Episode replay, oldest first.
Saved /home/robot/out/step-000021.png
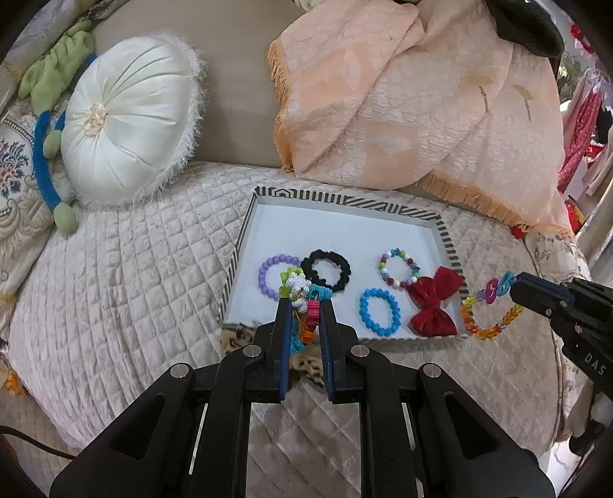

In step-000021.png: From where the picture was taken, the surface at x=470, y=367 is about 24 cm away.
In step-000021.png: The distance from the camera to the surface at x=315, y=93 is 33 cm.
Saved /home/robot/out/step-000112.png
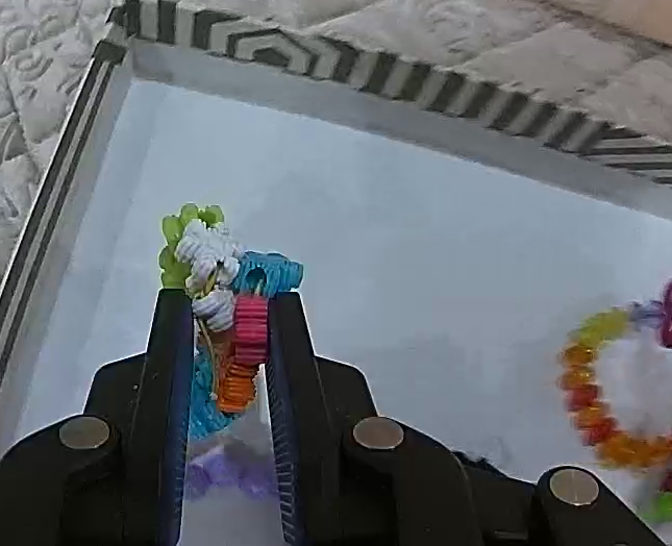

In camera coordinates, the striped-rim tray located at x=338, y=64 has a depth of 17 cm.
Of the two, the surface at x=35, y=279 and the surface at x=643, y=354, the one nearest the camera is the surface at x=35, y=279.
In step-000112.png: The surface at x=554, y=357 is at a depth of 19 cm.
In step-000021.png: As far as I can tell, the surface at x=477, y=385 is 23 cm from the camera.
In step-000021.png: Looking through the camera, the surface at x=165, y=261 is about 31 cm away.
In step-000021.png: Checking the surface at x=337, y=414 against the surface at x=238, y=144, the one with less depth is the surface at x=337, y=414.
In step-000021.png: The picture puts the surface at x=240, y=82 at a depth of 37 cm.
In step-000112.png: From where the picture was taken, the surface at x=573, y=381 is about 19 cm away.
